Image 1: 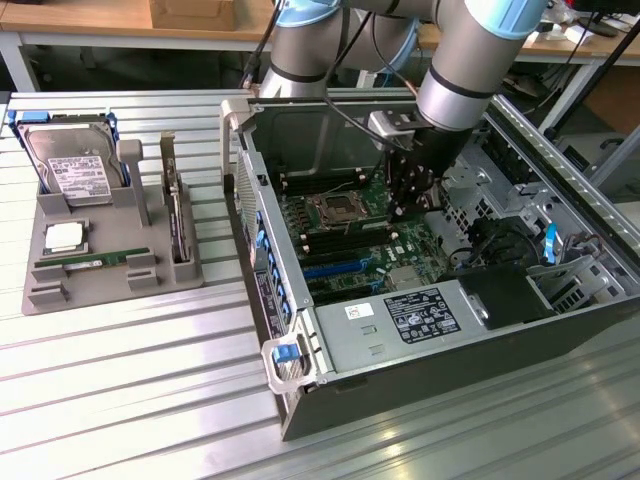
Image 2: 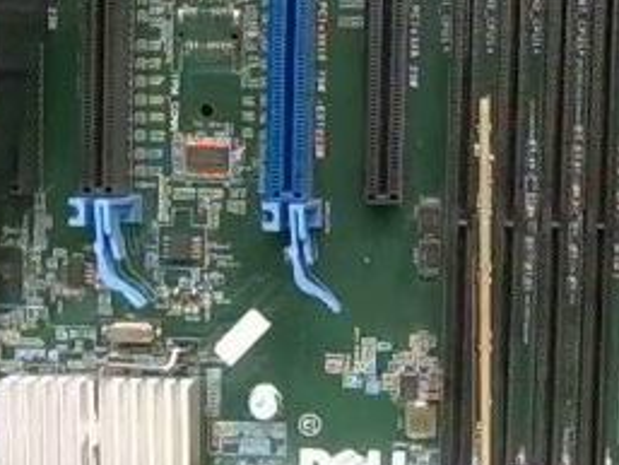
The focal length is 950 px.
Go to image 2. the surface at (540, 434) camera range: 21.0 centimetres
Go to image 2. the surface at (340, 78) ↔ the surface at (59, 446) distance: 10.3 centimetres
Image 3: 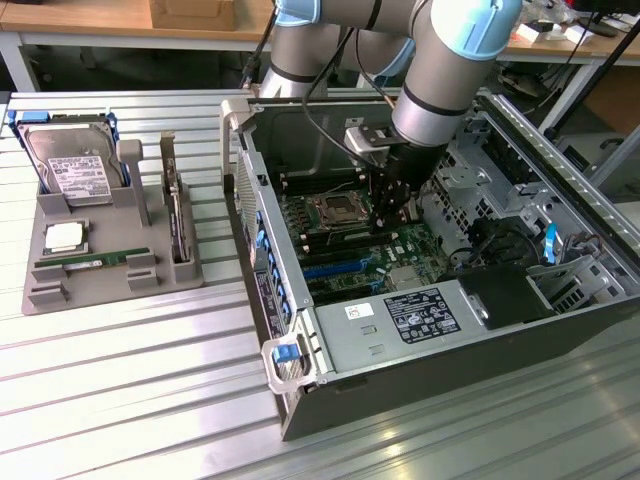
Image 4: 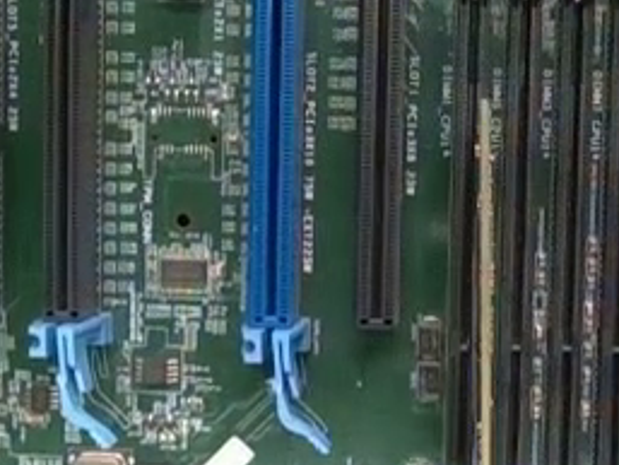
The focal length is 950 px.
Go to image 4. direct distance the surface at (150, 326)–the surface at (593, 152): 9.7 centimetres
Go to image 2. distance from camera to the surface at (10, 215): 22.4 centimetres
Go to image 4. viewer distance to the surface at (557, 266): 18.8 centimetres
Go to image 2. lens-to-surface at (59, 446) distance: 21.8 centimetres
